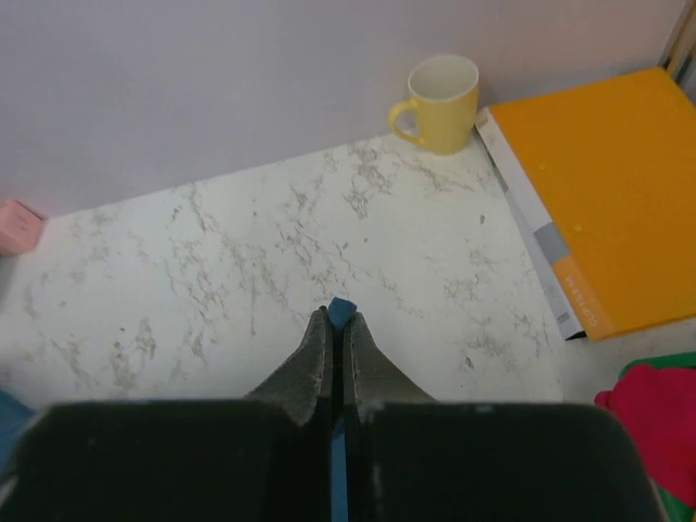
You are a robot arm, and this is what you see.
Measured from the camera, point column 278, row 25 is 0.46 meters away.
Of point column 30, row 189 and point column 178, row 389, the one farther from the camera is point column 30, row 189.
For point column 249, row 185 versus point column 244, row 62, the deeper object is point column 249, row 185.
Measured in 3D, the distance from point column 30, row 189 to point column 178, row 389 is 0.41 meters.
Point column 272, row 76 has a depth from the camera of 0.52 meters.
The distance separating point column 244, row 62 and point column 272, row 76 is roughly 0.04 meters.
